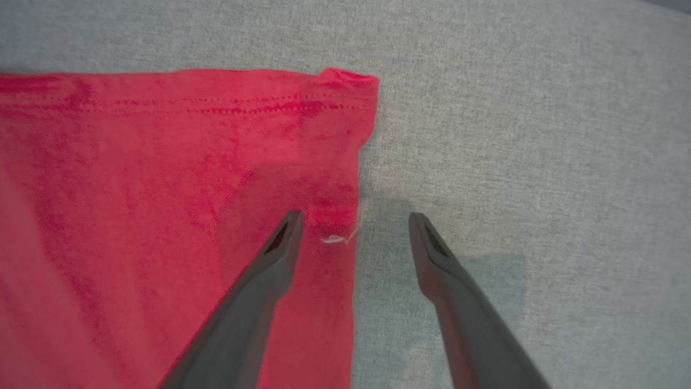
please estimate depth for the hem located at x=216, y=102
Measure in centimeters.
Approx. 12 cm.
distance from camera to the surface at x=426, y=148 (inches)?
Approx. 5 in.
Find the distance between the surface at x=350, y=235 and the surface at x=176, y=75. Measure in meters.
Approx. 0.11 m.
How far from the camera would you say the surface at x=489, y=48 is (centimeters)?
Approx. 13 cm.
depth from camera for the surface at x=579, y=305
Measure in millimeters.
Approx. 136 mm.
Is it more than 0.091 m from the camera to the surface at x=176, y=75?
Yep.
